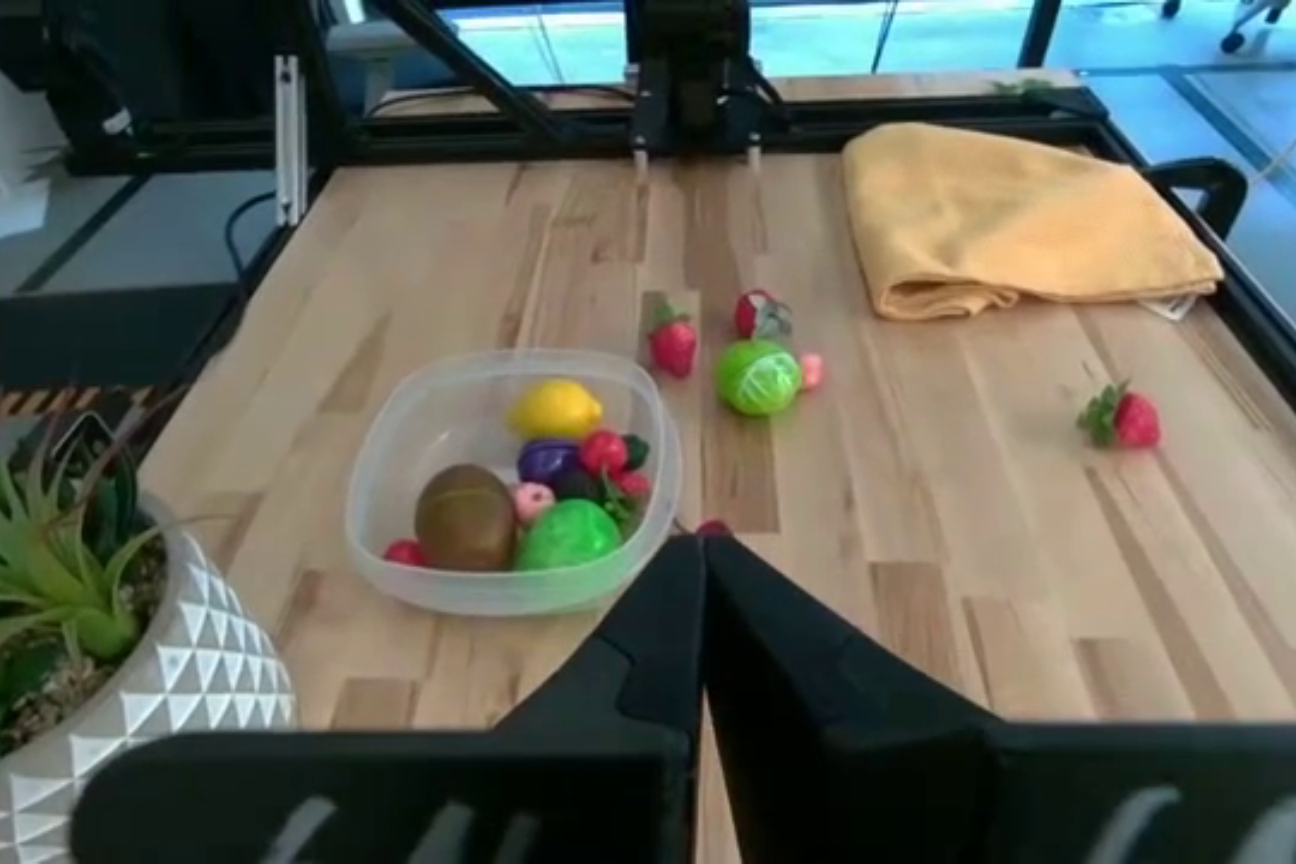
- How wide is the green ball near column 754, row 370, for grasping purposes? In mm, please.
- Approx. 50 mm.
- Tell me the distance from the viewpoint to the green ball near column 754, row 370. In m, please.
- Approx. 0.466 m.
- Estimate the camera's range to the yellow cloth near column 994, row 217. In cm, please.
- Approx. 56.8 cm.
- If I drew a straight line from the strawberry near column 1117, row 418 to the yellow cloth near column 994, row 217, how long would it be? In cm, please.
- Approx. 19.5 cm.
